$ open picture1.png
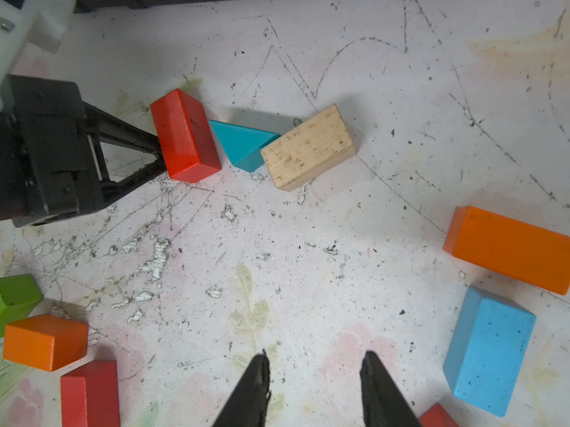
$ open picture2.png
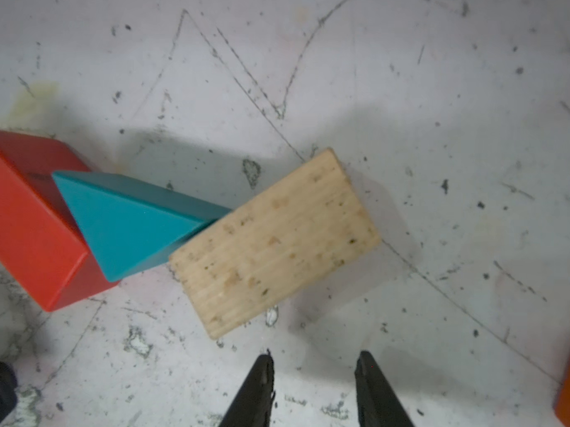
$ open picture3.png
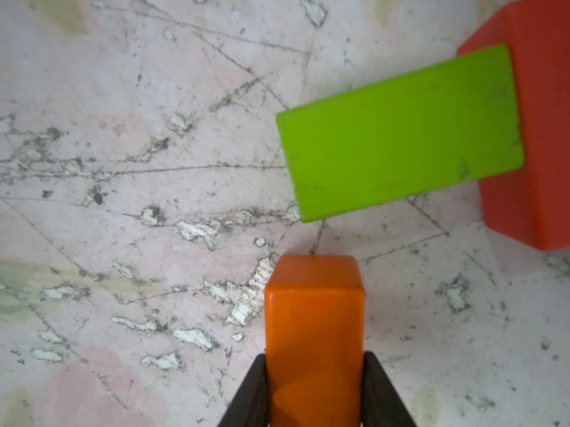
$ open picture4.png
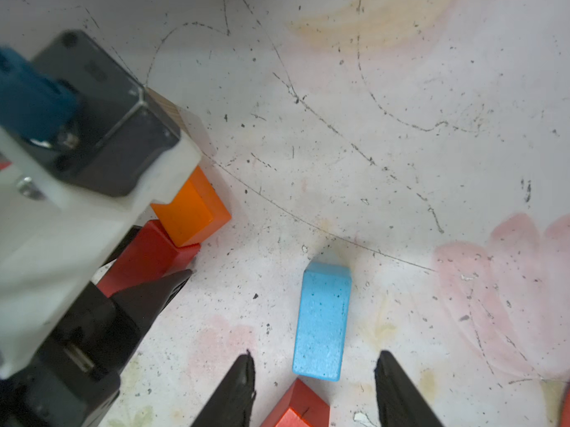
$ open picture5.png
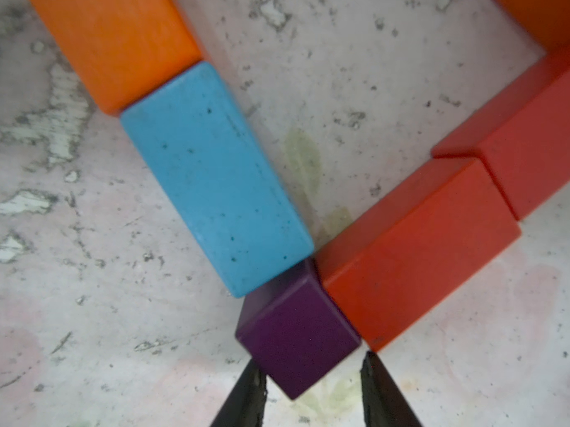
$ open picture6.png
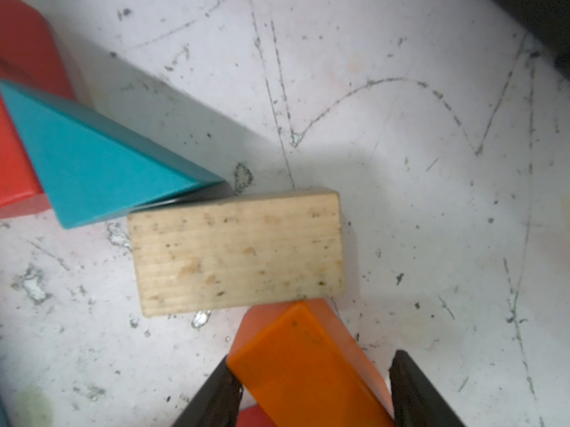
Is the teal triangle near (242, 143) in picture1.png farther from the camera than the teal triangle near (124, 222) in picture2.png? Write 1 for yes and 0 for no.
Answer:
1
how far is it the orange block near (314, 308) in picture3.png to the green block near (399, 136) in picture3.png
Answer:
About 5.0 cm.
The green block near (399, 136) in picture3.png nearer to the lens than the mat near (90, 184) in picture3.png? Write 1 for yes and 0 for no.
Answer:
1
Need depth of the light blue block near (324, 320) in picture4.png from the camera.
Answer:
About 16.2 cm.
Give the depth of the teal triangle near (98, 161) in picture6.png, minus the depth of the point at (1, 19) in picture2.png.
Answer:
-5.8 cm.
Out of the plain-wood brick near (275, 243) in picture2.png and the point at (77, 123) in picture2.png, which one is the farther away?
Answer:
The point at (77, 123) in picture2.png.
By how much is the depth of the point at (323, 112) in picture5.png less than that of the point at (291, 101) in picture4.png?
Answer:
9.1 cm.
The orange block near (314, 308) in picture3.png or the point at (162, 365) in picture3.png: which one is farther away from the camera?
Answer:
The point at (162, 365) in picture3.png.
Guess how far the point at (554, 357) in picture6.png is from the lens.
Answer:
About 11.1 cm.
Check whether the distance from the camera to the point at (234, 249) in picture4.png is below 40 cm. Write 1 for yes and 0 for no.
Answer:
1
